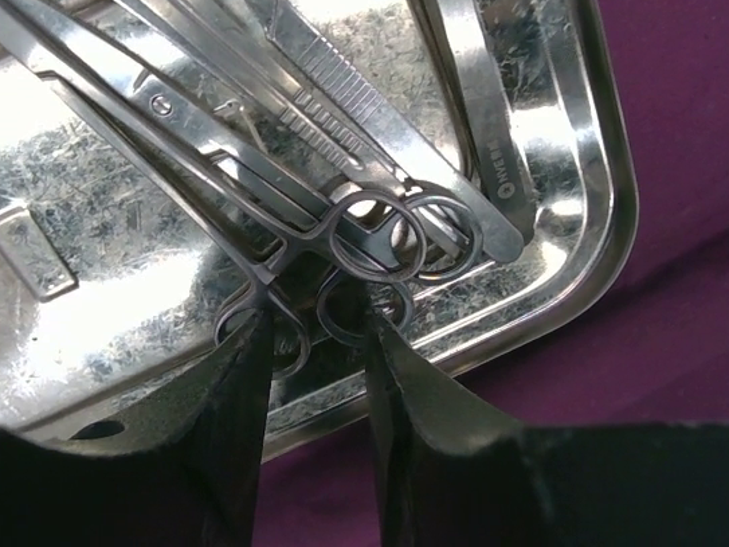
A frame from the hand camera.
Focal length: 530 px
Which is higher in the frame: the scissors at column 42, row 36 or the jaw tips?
In the frame, the scissors at column 42, row 36 appears higher than the jaw tips.
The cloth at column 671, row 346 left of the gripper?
no
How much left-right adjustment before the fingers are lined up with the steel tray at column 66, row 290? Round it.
Just about 7 centimetres left.
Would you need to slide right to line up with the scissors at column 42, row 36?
no
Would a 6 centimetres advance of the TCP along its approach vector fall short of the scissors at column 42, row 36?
no
